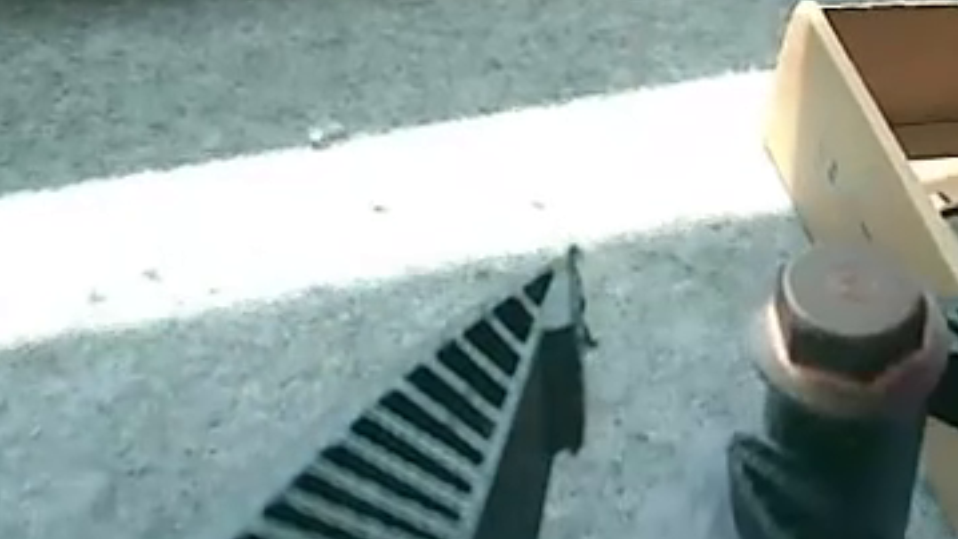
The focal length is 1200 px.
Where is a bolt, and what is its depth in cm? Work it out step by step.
Position in the image: (847, 310)
Edges: (775, 313), (927, 313)
Apparent size = 927 - 775 = 152 px
True size ≈ 1.6 cm
Depth = focal length * true size / apparent size = 1200 * 1.6 / 152 = 12.6 cm
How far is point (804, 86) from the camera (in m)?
0.342
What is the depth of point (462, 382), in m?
0.110
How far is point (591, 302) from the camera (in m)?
0.313
